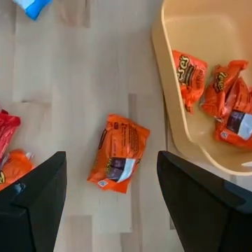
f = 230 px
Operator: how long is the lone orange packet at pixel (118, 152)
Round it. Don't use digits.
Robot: Eight centimetres
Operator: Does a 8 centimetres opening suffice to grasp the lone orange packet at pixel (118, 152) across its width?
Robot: Yes
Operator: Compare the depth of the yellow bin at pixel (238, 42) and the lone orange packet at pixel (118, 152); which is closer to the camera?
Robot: The lone orange packet
